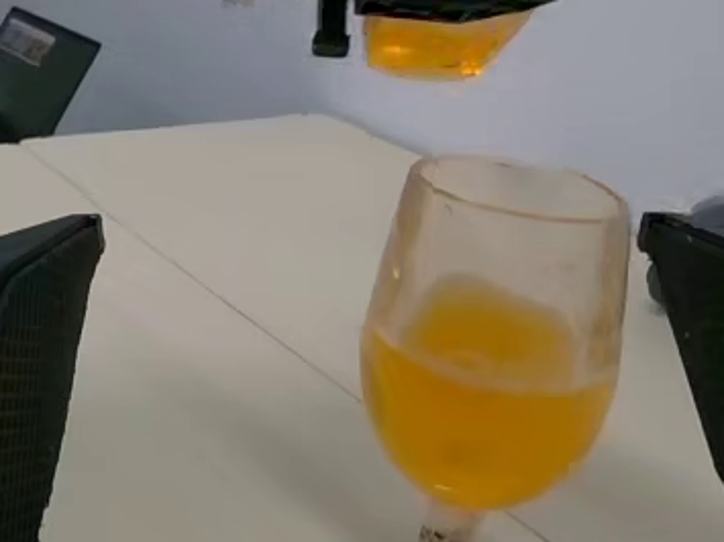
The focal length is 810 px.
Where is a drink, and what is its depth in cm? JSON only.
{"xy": [486, 406], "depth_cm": 18.7}
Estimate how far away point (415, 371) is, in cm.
19.5
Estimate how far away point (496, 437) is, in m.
0.188
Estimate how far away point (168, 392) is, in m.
0.383
